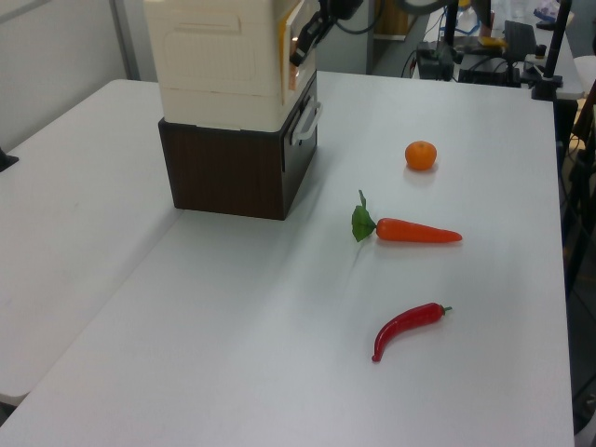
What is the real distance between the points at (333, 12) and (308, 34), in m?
0.056
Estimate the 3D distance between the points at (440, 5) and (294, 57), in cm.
30.9
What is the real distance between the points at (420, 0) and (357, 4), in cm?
16.7
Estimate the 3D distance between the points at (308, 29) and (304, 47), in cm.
4.9
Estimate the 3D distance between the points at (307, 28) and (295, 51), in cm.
8.8
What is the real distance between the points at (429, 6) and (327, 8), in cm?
20.1
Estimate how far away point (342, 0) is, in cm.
94.7
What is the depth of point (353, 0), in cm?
94.8
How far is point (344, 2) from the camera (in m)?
0.950
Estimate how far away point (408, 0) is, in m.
0.826
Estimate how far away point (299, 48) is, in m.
1.040
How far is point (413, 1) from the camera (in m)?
0.825
